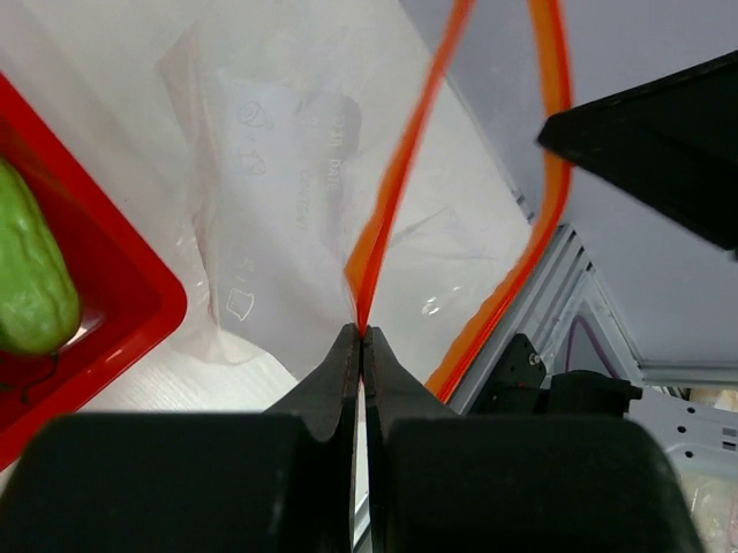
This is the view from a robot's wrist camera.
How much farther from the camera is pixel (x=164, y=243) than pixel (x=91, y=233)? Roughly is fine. 8 cm
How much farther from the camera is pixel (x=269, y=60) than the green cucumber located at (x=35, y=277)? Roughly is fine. 17 cm
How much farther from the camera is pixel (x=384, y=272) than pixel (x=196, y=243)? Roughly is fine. 10 cm
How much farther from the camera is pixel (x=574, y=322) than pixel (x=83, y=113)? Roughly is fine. 33 cm
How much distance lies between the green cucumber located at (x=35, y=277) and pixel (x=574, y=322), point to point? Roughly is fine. 61 cm
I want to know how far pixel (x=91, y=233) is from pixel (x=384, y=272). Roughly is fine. 26 cm
